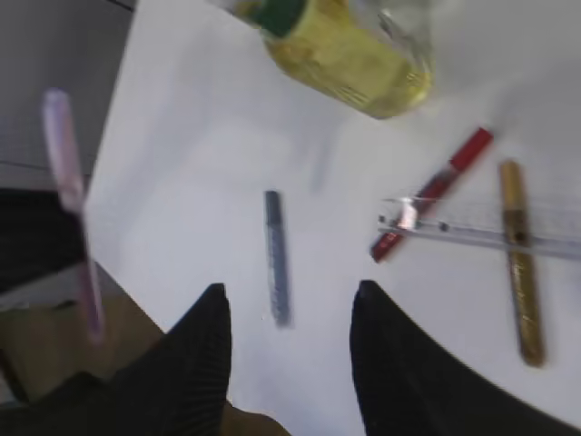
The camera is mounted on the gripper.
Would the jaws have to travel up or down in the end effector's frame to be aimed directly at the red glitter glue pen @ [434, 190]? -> It's down in the gripper's frame.
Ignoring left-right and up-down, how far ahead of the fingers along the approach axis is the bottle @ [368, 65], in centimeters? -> Roughly 20.9 cm.
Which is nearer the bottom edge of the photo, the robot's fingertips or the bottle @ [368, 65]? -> The robot's fingertips are closer to the bottom edge than the bottle @ [368, 65].
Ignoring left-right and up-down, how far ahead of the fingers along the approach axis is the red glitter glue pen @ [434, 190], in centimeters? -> Roughly 20.8 cm.
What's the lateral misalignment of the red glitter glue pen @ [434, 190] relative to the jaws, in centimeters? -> Something like 11.4 cm right.
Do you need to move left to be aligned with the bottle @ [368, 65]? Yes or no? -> no
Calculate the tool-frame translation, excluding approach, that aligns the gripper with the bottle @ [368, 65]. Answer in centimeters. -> Go 5.8 cm right and 3.2 cm up.
